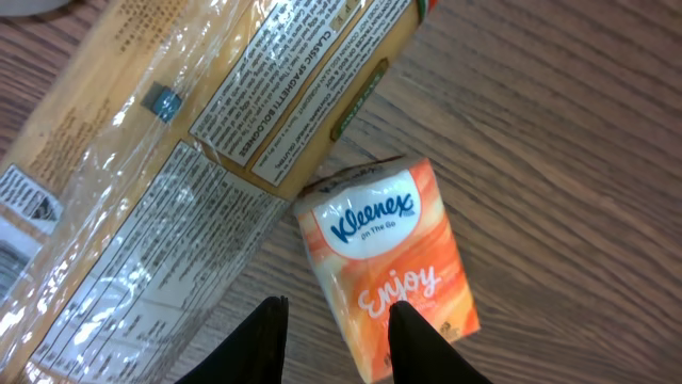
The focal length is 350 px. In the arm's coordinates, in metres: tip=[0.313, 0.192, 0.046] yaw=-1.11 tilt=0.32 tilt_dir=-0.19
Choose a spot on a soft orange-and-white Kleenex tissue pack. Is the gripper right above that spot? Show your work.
Soft orange-and-white Kleenex tissue pack: pixel (370, 212)
Spot straight below the gripper: (325, 283)
Error right in the picture ≈ 0.015 m
Error up in the picture ≈ 0.023 m
Picture right, in the arm's axes = (cos(yaw), sin(yaw)) = (cos(-1.11), sin(-1.11)) = (0.445, -0.896)
Picture up, in the arm's axes = (-sin(yaw), cos(yaw)) = (0.896, 0.445)
Move = error right × picture right + error up × picture up = 0.015 × (0.445, -0.896) + 0.023 × (0.896, 0.445) = (0.027, -0.003) m
Target = tip + move = (0.313, 0.192) + (0.027, -0.003) = (0.340, 0.189) m
Length of the move = √(0.027² + (-0.003)²) = 0.027 m
Lined up (within 0.02 m)? 0.027 ≥ 0.02, so no
